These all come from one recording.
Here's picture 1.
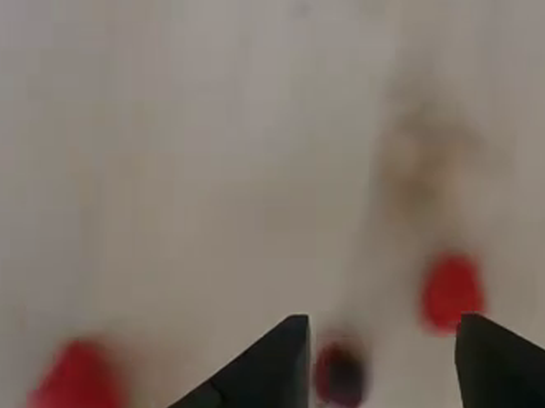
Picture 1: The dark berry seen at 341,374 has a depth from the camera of 204 mm.
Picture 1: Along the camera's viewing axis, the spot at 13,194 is 206 mm out.
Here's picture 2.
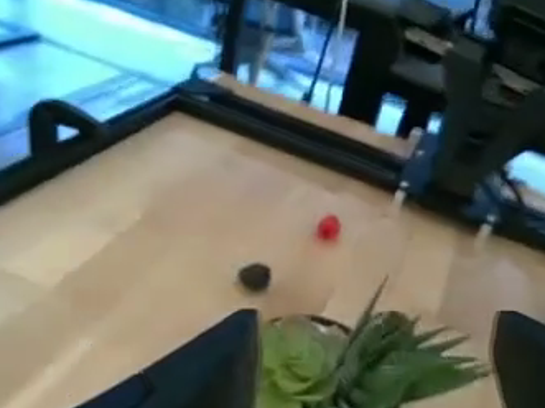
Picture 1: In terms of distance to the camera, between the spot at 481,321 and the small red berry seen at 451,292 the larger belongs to the small red berry seen at 451,292.
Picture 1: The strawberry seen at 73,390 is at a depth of 210 mm.
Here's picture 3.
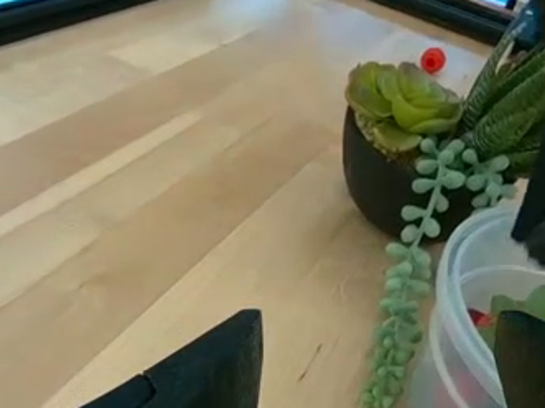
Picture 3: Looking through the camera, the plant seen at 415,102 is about 272 mm away.
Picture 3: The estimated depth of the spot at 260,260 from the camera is 280 mm.
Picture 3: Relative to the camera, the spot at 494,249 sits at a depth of 189 mm.
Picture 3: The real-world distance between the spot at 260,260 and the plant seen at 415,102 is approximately 114 mm.
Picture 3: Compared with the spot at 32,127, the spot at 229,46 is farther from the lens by 141 mm.
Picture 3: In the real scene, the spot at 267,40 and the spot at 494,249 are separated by 371 mm, point to point.
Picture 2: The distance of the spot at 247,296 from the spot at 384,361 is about 189 mm.
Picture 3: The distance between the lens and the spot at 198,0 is 557 mm.
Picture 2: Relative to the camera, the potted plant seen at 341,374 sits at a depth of 286 mm.
